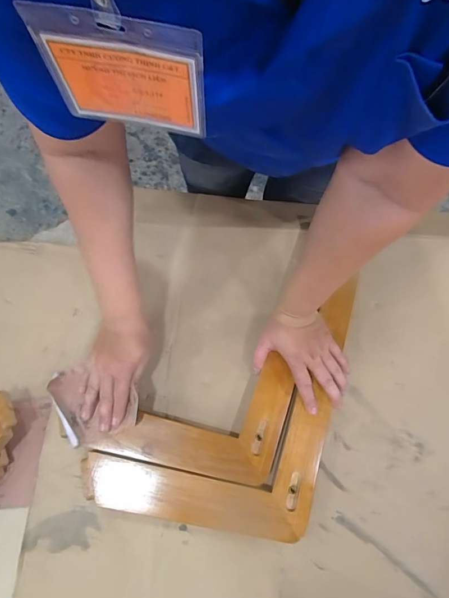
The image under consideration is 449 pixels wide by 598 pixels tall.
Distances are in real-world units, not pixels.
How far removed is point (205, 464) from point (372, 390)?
273 millimetres

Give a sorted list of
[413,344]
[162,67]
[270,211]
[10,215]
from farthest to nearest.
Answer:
[10,215], [270,211], [413,344], [162,67]

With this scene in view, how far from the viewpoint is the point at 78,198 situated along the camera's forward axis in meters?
0.43

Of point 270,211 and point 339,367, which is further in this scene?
point 270,211

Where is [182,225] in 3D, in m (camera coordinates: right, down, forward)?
(-0.075, -0.129, 0.654)

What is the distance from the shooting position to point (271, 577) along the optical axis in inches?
18.51

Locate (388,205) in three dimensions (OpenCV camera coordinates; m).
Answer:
(0.145, -0.082, 0.323)

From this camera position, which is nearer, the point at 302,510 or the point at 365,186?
the point at 365,186

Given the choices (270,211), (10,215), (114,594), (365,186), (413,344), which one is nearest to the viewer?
(365,186)

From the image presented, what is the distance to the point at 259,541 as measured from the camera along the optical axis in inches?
18.97

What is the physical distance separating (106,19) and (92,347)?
0.40 metres

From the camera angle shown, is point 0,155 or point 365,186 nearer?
point 365,186

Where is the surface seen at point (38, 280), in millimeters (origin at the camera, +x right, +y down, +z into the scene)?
(-321, -31, 643)

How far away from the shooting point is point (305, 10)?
18.2 cm

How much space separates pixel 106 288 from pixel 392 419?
0.45 m

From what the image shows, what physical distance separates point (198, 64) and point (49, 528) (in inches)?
22.46

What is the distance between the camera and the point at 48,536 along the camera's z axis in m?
0.49

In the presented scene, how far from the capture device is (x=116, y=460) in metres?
0.50

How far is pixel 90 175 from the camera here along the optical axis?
415 millimetres

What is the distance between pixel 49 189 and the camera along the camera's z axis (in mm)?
1391

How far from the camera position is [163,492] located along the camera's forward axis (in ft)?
1.61

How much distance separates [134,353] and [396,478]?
403 mm

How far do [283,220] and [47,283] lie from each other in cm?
42.7
